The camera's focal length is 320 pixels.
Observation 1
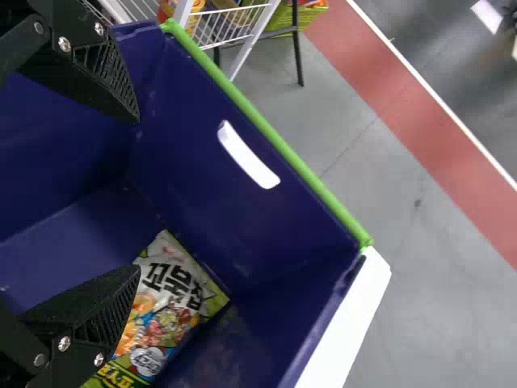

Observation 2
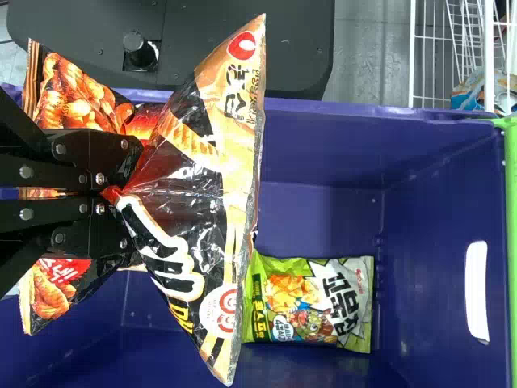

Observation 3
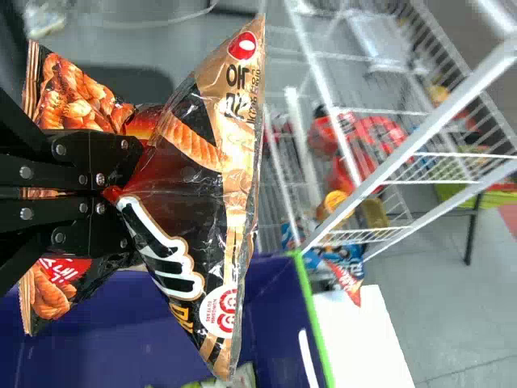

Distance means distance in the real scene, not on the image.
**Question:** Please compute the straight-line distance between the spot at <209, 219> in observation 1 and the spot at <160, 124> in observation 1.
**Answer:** About 17.1cm apart.

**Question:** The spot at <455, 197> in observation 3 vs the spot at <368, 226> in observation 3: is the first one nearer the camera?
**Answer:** yes

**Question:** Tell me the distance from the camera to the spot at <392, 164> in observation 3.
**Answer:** Somewhere near 43.7cm.

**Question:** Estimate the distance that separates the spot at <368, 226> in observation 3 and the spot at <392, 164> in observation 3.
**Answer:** approx 38.9cm

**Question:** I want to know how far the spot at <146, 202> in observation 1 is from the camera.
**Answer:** Roughly 61.9cm.

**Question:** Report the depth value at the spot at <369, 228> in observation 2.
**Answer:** Its depth is about 39.7cm.

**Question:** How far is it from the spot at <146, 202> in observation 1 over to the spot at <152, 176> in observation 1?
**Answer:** Around 7.3cm.

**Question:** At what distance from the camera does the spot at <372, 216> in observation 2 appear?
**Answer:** Roughly 40.0cm.

